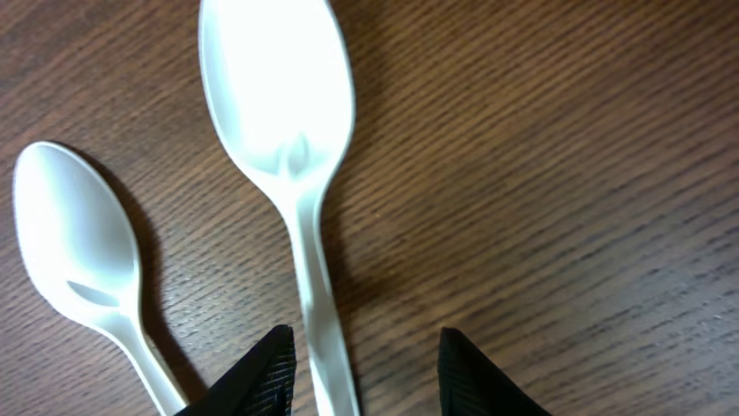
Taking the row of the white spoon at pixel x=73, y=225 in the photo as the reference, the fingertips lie below it.
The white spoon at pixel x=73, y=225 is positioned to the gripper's left.
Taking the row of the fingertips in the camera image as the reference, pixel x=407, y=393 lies below it.
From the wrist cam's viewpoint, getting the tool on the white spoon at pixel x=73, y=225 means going up.
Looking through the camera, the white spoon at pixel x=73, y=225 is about 11.1 cm away.
